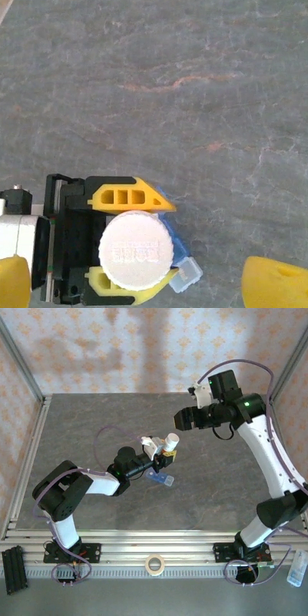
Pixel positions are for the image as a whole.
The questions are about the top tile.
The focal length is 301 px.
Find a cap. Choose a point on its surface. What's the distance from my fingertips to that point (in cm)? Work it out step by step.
Where the fingertips would meet: at (136, 271), depth ≈ 9.3 cm
Cap: at (136, 250), depth ≈ 16.2 cm
Ahead = object depth - fingertip depth = 16.2 - 9.3 = 6.9 cm
Right of the fingertips ≈ 0.0 cm
Down from the fingertips ≈ 1.5 cm
Distance = sqrt(ahead^2 + right^2 + down^2) = sqrt(6.9^2 + 0.0^2 + 1.5^2) = 7.1 cm
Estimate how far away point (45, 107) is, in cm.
54.3
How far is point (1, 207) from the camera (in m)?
0.180
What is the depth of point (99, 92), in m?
0.501
